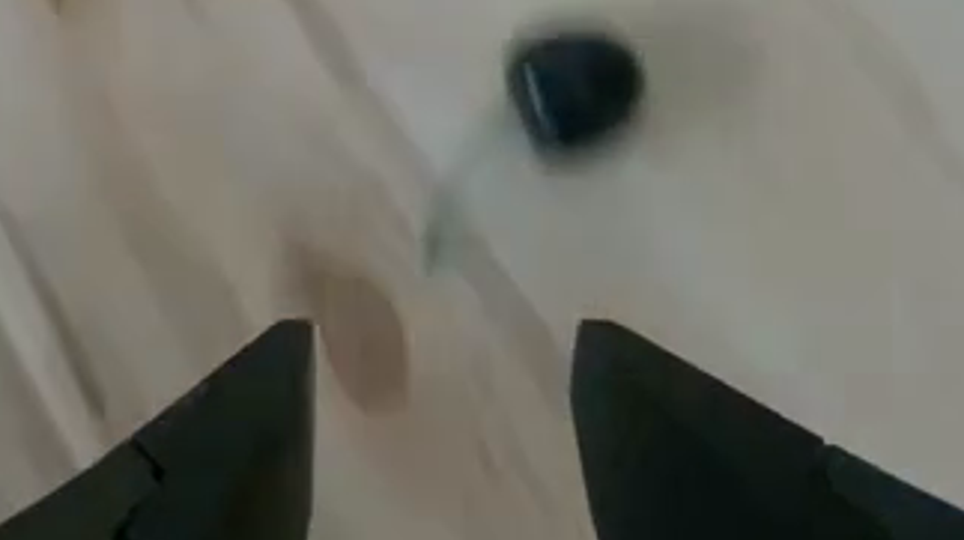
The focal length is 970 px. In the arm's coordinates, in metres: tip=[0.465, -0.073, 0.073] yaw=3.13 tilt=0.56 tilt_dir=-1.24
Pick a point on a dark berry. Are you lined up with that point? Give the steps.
Dark berry: at (571, 85)
Going straight down, the gripper lands at: (516, 373)
Gap right in the picture: about 0.013 m
Gap up in the picture: about 0.055 m
Picture right, in the arm's axes = (cos(yaw), sin(yaw)) = (cos(3.13), sin(3.13)) = (-1.000, 0.012)
Picture up, in the arm's axes = (-sin(yaw), cos(yaw)) = (-0.012, -1.000)
Move = gap right * picture right + gap up * picture up = 0.013 * (-1.000, 0.012) + 0.055 * (-0.012, -1.000) = (-0.014, -0.055) m
Goal = tip + move = (0.465, -0.073) + (-0.014, -0.055) = (0.451, -0.128) m
Length of the move = sqrt((-0.014)^2 + (-0.055)^2) = 0.057 m
Lined up (within 0.02 m)? 0.057 >= 0.02, so no
